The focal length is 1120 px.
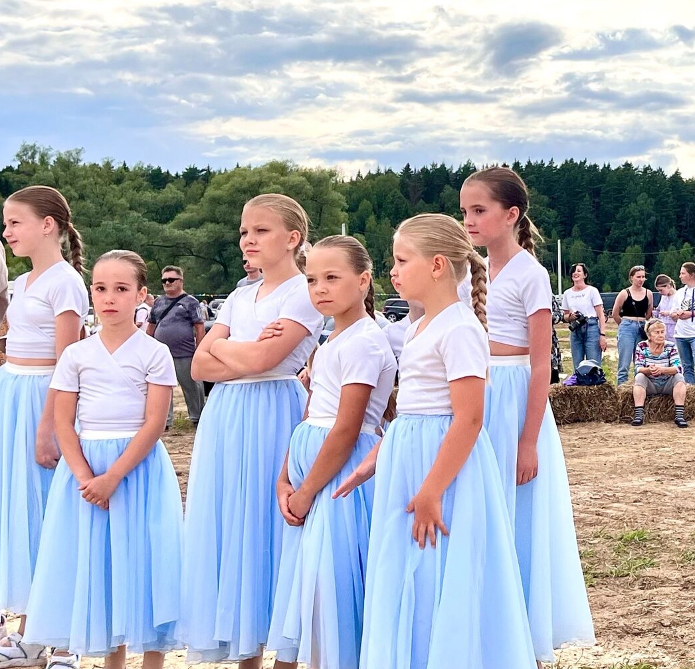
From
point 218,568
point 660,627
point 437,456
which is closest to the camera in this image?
point 437,456

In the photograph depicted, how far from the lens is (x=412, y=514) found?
3.59 meters

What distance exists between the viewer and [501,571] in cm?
364

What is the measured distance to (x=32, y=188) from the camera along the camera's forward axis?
5022mm

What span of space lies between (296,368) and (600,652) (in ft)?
6.37

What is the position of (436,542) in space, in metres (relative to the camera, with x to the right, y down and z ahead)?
(0.28, 0.66, 3.59)

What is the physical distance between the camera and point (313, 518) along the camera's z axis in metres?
3.82

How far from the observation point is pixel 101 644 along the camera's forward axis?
13.9 feet

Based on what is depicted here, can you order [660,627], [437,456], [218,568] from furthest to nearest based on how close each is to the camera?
[660,627], [218,568], [437,456]

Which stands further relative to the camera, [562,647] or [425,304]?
[562,647]

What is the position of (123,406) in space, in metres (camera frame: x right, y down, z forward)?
(-0.89, 0.29, 4.39)

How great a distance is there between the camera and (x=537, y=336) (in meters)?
4.05

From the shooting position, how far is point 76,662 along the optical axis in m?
4.71

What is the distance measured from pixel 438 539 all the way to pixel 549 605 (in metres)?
0.68

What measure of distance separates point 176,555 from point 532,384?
153cm

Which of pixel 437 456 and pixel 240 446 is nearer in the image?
pixel 437 456

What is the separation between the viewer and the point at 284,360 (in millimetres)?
4111

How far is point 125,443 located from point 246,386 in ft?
1.85

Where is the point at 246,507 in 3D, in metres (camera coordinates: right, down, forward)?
(-0.37, 0.64, 4.16)

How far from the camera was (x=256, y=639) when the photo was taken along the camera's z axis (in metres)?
4.12

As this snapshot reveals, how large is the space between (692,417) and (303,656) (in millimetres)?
11715

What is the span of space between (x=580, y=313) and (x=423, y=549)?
1239 centimetres

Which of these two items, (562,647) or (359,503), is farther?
(562,647)
